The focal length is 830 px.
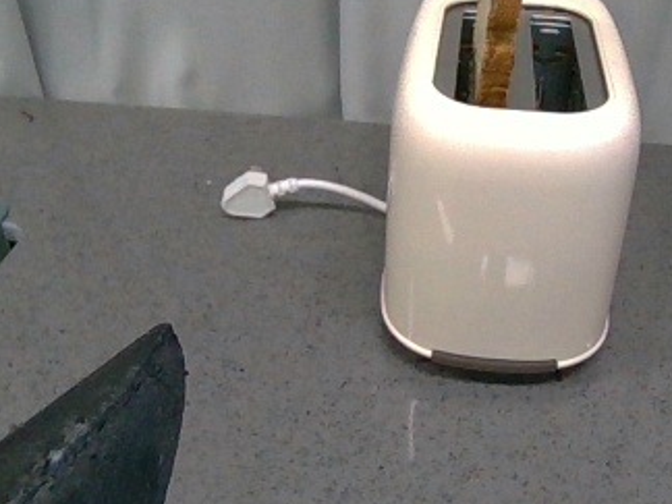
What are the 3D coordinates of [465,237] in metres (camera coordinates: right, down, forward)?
(0.066, -0.007, 0.416)

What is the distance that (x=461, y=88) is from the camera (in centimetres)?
45.9

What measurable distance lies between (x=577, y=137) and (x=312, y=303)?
21.9cm

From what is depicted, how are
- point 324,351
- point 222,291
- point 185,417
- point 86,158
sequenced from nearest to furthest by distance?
1. point 185,417
2. point 324,351
3. point 222,291
4. point 86,158

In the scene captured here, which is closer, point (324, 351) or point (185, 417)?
point (185, 417)

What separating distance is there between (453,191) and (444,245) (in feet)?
0.11

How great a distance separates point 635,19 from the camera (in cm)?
62.2

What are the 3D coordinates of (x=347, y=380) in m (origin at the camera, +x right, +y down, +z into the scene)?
(0.008, 0.073, 0.482)

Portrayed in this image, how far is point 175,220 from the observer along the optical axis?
61.9cm

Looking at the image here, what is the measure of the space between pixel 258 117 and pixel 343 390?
0.34 metres

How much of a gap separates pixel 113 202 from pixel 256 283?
154 mm

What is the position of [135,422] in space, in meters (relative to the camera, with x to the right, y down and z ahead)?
(-0.020, 0.017, 0.089)

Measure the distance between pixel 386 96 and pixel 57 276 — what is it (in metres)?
0.31

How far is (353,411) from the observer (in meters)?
0.46

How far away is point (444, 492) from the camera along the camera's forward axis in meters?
0.42

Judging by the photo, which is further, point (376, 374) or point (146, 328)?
point (146, 328)

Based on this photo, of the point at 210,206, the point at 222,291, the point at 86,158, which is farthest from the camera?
the point at 86,158

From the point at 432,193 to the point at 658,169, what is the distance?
341 millimetres

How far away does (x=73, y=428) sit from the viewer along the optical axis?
8.3cm

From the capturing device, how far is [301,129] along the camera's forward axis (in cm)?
72.6

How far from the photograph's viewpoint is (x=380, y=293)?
1.779ft

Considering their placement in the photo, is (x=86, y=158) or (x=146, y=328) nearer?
(x=146, y=328)

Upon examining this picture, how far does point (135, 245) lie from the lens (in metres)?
0.59
